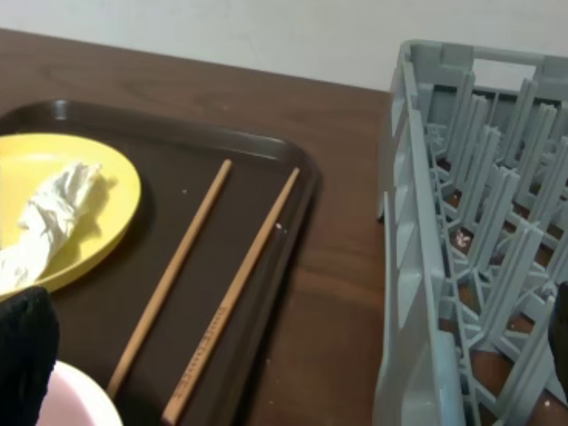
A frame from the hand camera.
Q: how far is the chopstick located at (155,303) away from the gripper tips
A: roughly 0.231 meters
